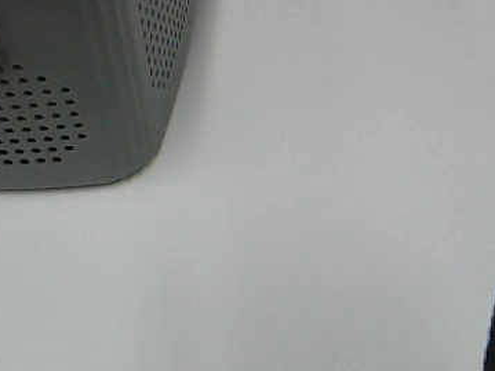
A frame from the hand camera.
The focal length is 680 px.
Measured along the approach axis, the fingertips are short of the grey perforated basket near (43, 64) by 26.4 centimetres.
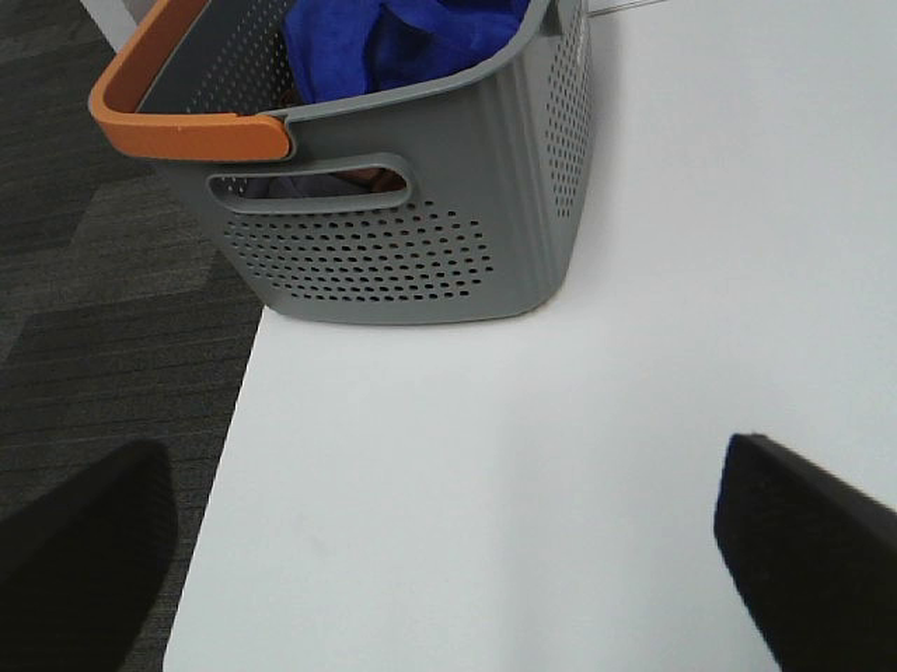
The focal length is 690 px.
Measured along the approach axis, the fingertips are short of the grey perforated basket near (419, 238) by 29.2 centimetres.
